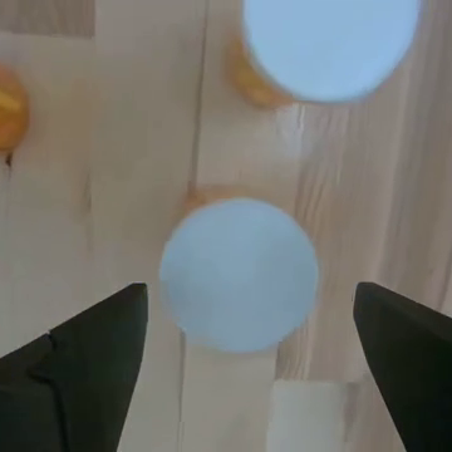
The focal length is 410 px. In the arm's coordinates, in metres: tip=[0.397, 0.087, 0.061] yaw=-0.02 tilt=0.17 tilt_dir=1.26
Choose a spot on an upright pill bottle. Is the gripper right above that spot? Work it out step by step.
Upright pill bottle: at (239, 273)
Going straight down, the gripper lands at: (250, 289)
Offset right in the image ≈ -0.003 m
Offset up in the image ≈ 0.005 m
Image right, in the arm's axes = (cos(yaw), sin(yaw)) = (cos(-0.02), sin(-0.02)) = (1.000, -0.020)
Image up, in the arm's axes = (-sin(yaw), cos(yaw)) = (0.020, 1.000)
Move = offset right * image right + offset up * image up = -0.003 * (1.000, -0.020) + 0.005 * (0.020, 1.000) = (-0.003, 0.005) m
Goal = tip + move = (0.397, 0.087) + (-0.003, 0.005) = (0.394, 0.092) m
Length of the move = sqrt((-0.003)^2 + 0.005^2) = 0.006 m
Lined up (within 0.02 m)? 0.006 < 0.02, so yes
